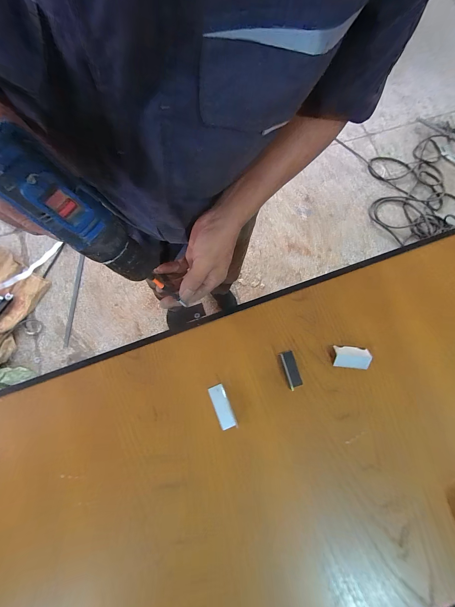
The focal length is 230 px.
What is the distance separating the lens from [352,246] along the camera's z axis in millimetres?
1416

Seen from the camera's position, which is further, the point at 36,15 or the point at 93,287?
the point at 93,287

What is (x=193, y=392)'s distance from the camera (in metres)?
0.310

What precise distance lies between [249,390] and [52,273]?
1589mm

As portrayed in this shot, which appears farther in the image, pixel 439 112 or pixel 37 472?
pixel 439 112

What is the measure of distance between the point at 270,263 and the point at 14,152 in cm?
132.5

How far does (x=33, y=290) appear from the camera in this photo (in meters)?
1.393

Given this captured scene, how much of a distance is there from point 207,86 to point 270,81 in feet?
0.159

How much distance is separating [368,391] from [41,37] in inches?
17.86

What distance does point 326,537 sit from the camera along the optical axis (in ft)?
0.895

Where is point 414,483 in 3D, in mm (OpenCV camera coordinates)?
(225, 216, 279)

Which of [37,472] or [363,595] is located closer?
[363,595]

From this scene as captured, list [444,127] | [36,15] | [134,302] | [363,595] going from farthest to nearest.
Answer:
[444,127] → [134,302] → [363,595] → [36,15]

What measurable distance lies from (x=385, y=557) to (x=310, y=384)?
0.198 meters

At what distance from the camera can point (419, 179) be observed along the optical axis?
1541mm

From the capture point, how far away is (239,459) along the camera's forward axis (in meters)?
0.292

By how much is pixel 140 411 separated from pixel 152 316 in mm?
1086

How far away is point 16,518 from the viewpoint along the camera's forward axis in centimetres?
28.3

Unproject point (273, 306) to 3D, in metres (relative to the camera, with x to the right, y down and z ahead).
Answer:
(0.067, 0.004, 0.337)

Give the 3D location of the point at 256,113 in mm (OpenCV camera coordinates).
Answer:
(24, -157, 192)

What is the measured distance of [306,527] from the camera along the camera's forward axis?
0.277 metres

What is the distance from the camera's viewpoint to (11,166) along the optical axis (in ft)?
0.485

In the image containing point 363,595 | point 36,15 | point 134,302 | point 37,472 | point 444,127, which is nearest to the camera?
point 36,15
